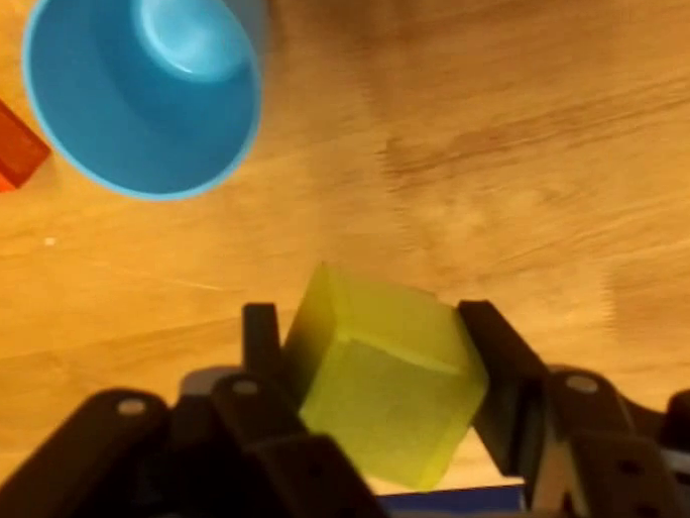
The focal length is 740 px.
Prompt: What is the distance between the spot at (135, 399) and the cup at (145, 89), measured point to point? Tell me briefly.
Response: Straight line: 0.220 m.

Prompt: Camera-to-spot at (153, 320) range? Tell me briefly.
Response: Around 0.414 m.

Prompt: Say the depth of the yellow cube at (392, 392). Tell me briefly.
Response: About 0.143 m from the camera.

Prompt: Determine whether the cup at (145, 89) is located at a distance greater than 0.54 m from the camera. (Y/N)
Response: N

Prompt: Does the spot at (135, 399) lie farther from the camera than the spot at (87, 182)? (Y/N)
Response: N

